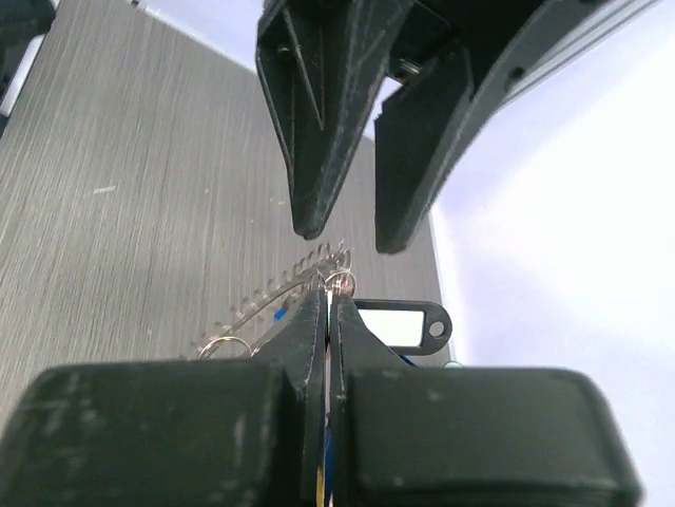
What's the camera depth reading for the spot at pixel (460,19)?

15.4 cm

What's the camera depth reading for the spot at pixel (622,90)?

67.6 cm

What's the camera depth reading for the spot at pixel (296,108)?

16.0 cm

What's the camera depth reading for the spot at pixel (243,184)?

59.6 cm

What's the camera depth reading for the spot at pixel (544,135)?

76.6 cm

What's the camera depth reading for the spot at pixel (149,131)?

52.8 cm

how far is it the spot at pixel (622,90) to the spot at pixel (37,296)

86.5 cm

Estimate the distance from the camera to the spot at pixel (37,296).

38.4 cm

